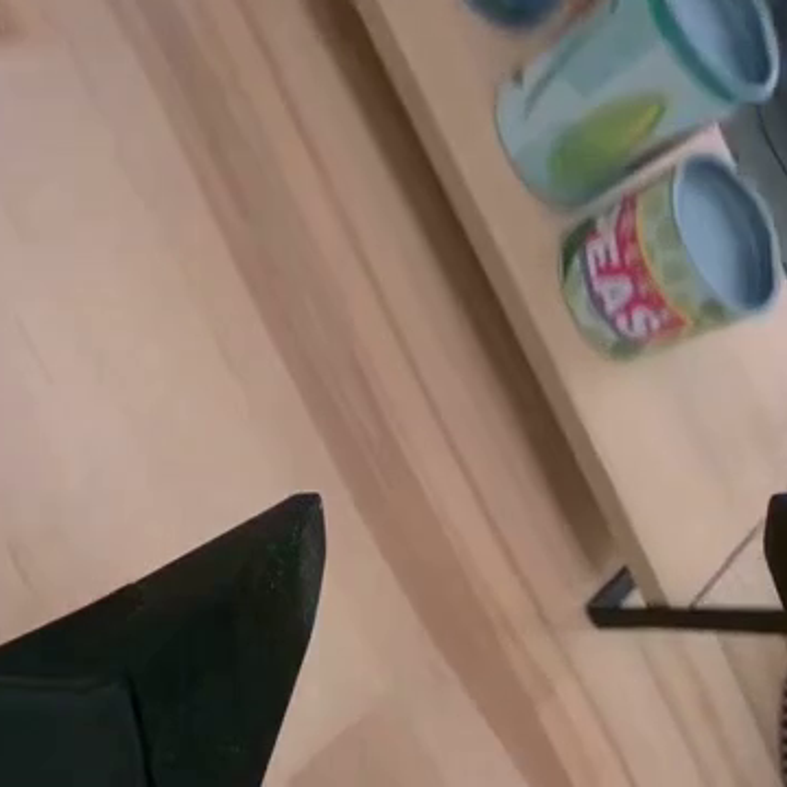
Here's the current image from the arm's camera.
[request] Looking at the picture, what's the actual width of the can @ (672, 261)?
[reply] Approx. 5.7 cm
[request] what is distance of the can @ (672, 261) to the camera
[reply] Approx. 24.2 cm
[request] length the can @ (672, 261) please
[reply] Approx. 8.4 cm
